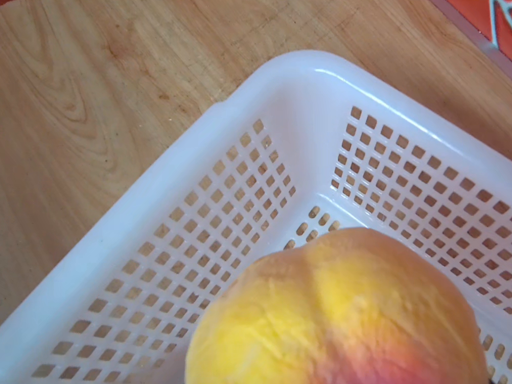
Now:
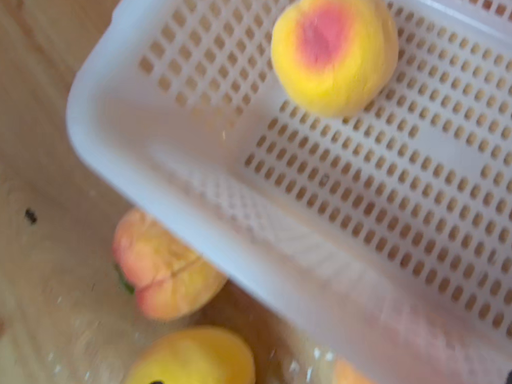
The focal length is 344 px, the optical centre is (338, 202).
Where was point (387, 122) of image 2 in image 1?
hidden
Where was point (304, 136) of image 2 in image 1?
hidden
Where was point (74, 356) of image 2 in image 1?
out of view
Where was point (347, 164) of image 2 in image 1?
out of view
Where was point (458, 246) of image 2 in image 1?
out of view
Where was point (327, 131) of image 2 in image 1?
hidden
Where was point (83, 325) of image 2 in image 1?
out of view
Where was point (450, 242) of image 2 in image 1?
out of view
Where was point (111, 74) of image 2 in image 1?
out of view
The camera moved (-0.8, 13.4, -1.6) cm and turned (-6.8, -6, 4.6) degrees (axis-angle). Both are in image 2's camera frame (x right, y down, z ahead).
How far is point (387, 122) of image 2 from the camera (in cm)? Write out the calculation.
Match in image 1: hidden, so can't triangulate
Depth ≈ 26.0 cm
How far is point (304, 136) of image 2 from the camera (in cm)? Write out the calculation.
Match in image 1: hidden, so can't triangulate
Depth ≈ 26.1 cm
